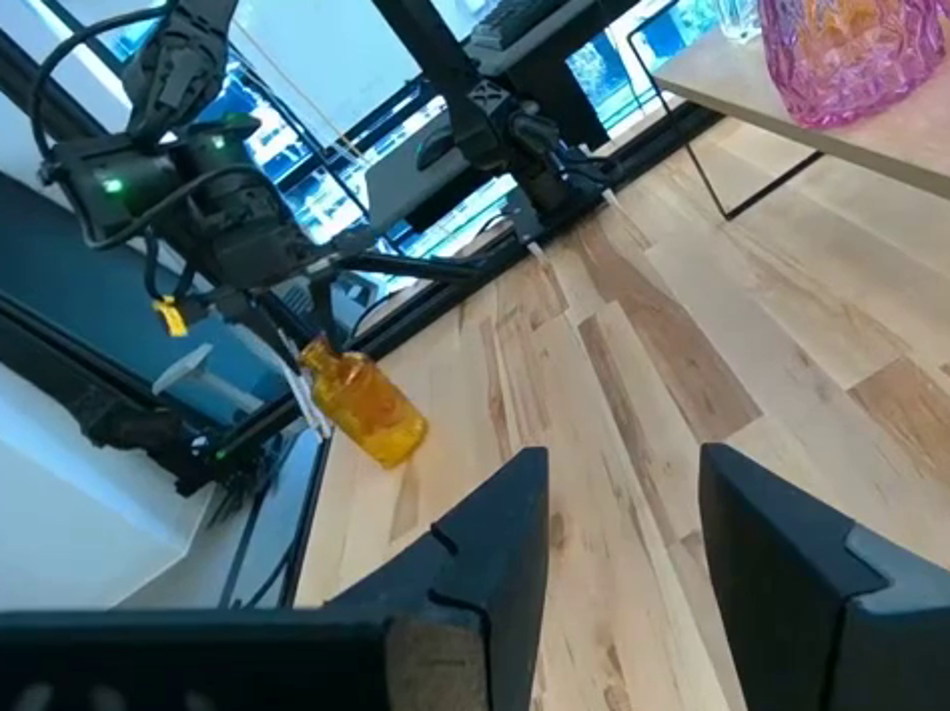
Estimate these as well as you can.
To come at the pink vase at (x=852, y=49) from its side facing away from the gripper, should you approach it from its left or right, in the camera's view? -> right
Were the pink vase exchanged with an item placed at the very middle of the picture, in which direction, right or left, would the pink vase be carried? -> left
